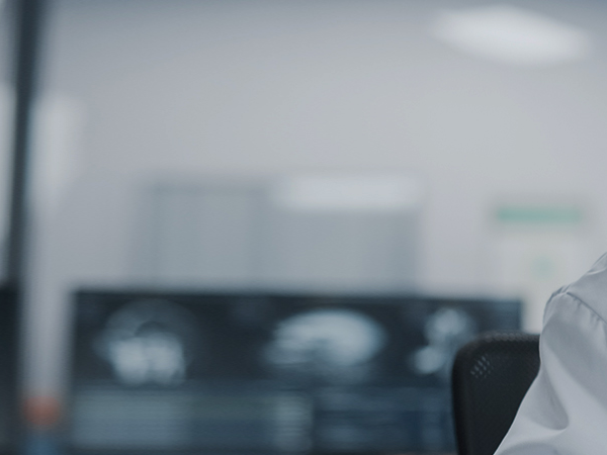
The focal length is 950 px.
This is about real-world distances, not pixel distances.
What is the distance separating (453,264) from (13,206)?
1.26 metres

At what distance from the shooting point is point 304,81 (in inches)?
112

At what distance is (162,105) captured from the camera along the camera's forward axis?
288 centimetres

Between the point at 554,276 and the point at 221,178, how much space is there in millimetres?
1024

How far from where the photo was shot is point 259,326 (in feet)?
8.91

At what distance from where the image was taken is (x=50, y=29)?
292 cm

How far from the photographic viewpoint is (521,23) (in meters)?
2.76

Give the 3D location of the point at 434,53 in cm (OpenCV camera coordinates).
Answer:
(39, -52, 279)

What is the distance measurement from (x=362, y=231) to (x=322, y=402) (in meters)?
0.51

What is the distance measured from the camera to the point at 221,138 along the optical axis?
9.35 feet

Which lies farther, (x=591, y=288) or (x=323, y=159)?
(x=323, y=159)

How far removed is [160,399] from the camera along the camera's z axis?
2752 millimetres

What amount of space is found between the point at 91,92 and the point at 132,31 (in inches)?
8.4

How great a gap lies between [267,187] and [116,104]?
0.50 metres

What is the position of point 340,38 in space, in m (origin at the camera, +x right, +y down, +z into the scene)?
(0.12, -0.56, 2.84)

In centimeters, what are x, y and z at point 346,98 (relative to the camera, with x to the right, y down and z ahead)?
(13, -38, 281)

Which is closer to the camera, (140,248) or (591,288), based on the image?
(591,288)

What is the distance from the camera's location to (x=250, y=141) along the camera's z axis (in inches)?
112

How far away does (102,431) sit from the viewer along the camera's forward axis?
281cm

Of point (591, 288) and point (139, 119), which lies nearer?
point (591, 288)

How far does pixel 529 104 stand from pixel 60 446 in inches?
65.7
